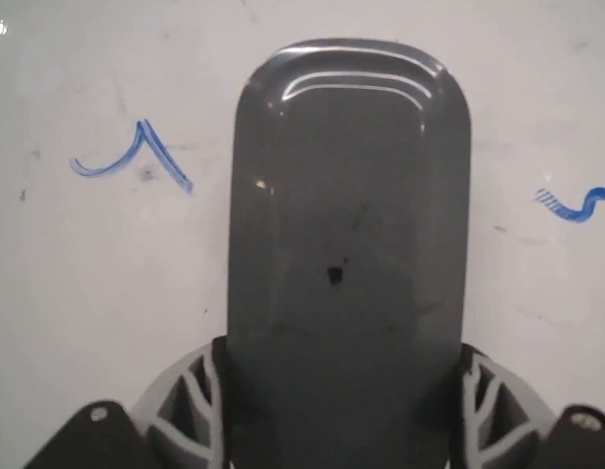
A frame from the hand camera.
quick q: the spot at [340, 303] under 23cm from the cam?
yes

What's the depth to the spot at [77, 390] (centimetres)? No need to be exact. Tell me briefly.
Looking through the camera, the spot at [77, 390] is about 16cm away.

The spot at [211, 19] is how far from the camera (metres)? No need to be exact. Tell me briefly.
The spot at [211, 19] appears at a camera distance of 0.12m.

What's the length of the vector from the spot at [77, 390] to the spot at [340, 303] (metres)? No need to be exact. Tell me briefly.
From the spot at [77, 390] to the spot at [340, 303] it is 0.14m.

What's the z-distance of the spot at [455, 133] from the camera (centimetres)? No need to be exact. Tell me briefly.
Relative to the camera, the spot at [455, 133] sits at a depth of 9cm.

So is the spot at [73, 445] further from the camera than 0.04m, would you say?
yes

